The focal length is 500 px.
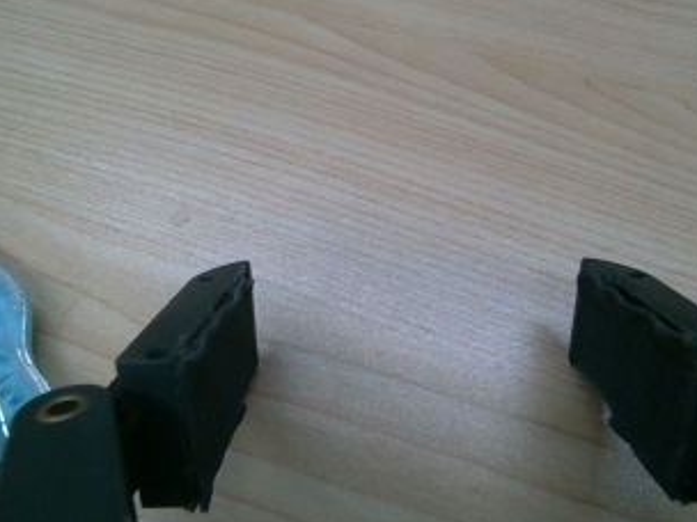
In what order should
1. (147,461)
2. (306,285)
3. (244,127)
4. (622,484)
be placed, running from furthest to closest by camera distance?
(244,127), (306,285), (622,484), (147,461)

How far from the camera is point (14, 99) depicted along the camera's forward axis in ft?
0.496

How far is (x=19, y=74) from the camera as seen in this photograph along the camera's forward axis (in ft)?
0.515

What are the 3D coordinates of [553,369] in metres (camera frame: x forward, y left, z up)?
(0.104, -0.044, -0.023)

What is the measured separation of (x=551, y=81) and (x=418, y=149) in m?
0.050

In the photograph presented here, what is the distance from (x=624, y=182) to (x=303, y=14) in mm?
114

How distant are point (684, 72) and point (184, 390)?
0.166 meters

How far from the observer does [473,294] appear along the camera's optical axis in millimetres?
113

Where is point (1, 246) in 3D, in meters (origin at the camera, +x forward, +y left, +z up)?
(0.125, 0.085, 0.004)

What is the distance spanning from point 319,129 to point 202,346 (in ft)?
0.289

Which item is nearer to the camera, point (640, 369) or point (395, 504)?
point (640, 369)

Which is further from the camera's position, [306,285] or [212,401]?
[306,285]

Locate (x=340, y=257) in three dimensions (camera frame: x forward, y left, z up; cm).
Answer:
(12.0, 0.2, 0.1)

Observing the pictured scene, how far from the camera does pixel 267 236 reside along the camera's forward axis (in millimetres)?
123

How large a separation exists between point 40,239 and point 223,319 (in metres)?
0.078

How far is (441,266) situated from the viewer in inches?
4.60

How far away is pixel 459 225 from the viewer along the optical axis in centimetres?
12.2

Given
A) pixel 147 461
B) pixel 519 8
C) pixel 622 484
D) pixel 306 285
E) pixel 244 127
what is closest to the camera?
pixel 147 461

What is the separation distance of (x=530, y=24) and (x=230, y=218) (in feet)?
0.384

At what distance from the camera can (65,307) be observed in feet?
0.381

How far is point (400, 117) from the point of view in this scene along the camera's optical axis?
0.141m

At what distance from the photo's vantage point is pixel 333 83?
5.89 inches

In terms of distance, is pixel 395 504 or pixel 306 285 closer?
pixel 395 504
